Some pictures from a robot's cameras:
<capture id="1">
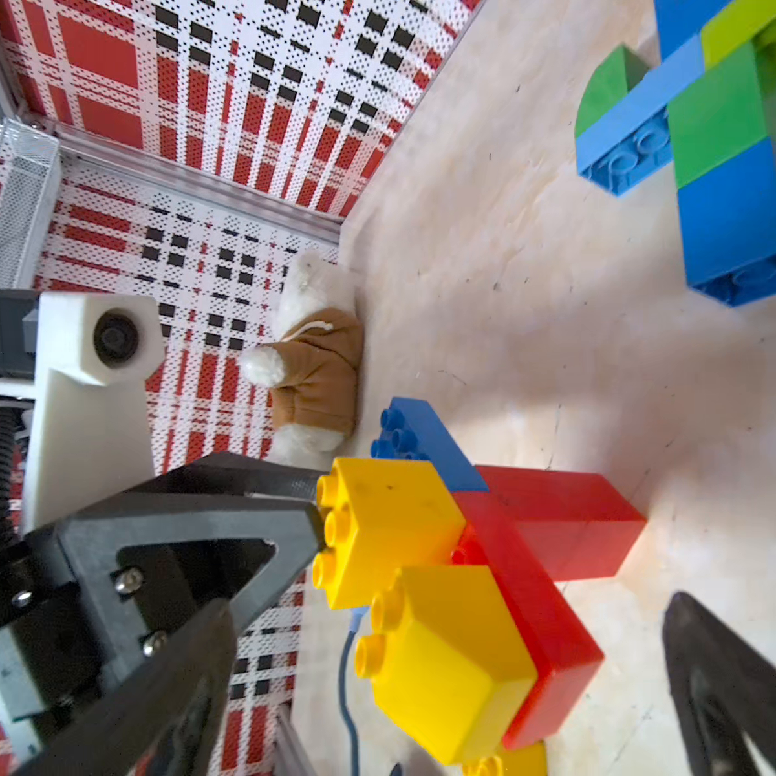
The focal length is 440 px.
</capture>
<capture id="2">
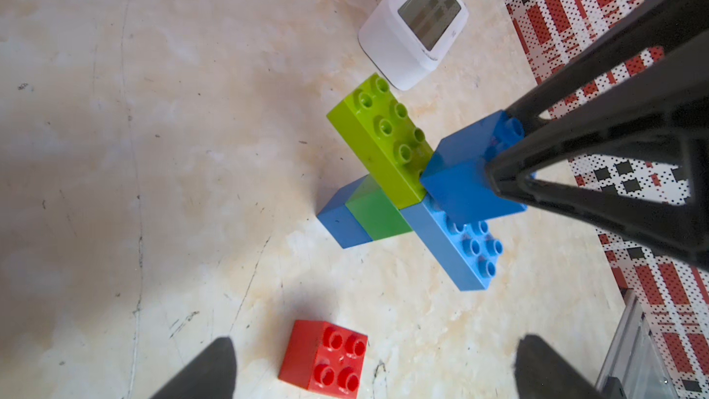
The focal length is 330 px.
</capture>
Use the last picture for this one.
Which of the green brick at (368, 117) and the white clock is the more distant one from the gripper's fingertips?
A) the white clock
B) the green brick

A

